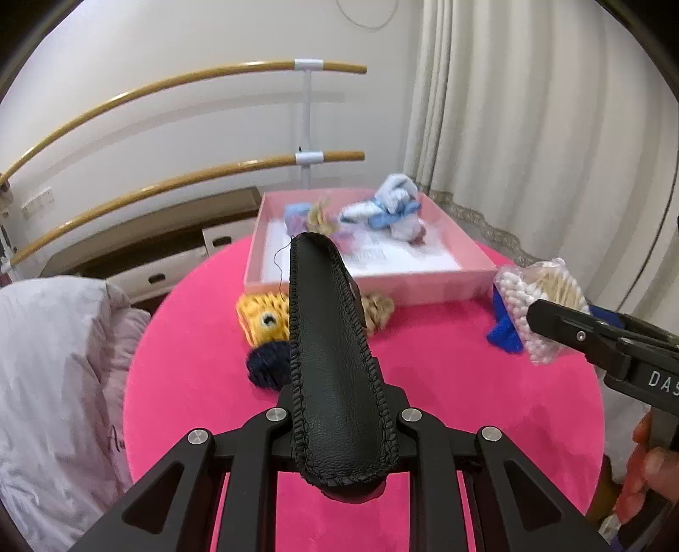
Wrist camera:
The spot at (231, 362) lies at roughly 0.241 metres from the camera.
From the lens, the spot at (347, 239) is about 0.383 metres away.
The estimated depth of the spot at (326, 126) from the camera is 1.297 metres.
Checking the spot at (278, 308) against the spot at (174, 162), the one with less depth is the spot at (278, 308).
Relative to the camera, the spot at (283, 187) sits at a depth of 1.441 metres.
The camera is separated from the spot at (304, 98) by 0.945 metres.
